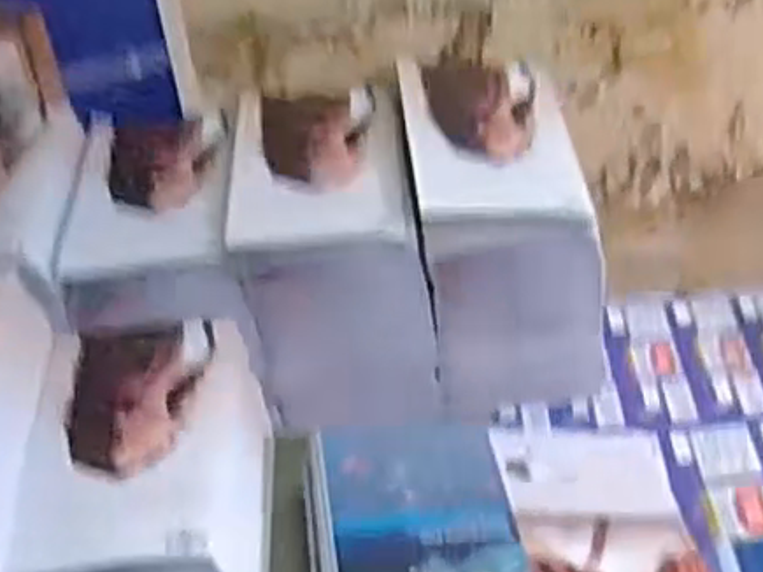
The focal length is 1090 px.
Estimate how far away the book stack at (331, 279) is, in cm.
74.0
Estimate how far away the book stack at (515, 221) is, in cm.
74.0
